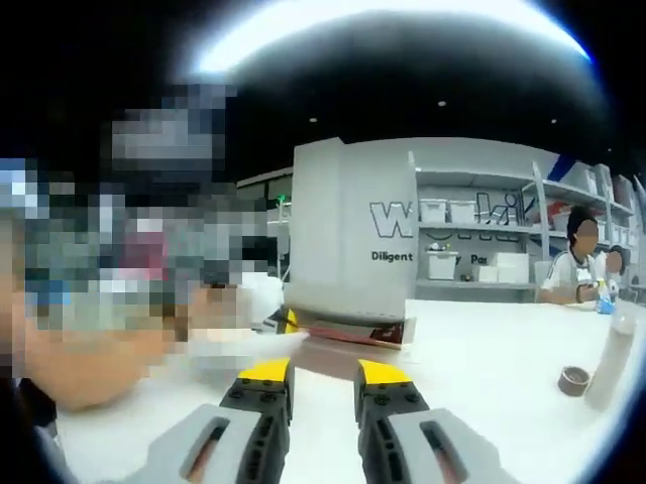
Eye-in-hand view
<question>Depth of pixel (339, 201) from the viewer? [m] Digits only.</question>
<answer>2.75</answer>
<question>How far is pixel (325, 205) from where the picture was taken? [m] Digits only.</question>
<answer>2.75</answer>
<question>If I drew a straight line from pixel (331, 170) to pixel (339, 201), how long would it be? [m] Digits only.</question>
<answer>0.44</answer>
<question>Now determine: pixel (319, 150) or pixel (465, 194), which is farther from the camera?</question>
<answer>pixel (319, 150)</answer>
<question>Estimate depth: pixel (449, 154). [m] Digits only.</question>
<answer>2.24</answer>
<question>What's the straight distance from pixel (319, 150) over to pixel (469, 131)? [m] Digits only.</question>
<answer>2.19</answer>
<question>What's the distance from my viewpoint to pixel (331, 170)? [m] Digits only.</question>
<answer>2.71</answer>
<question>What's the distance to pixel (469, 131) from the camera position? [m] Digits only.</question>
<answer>1.98</answer>
